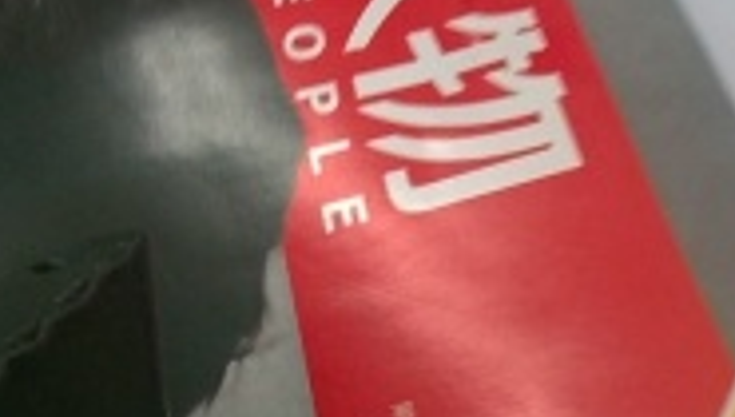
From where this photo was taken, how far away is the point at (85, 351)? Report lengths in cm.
Around 7.9cm
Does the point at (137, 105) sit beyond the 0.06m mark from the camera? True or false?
True
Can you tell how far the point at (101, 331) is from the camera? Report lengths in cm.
Around 8.1cm
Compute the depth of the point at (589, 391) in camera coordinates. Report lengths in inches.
Around 4.1in
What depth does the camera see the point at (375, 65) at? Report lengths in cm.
Around 12.9cm
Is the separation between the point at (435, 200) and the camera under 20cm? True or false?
True
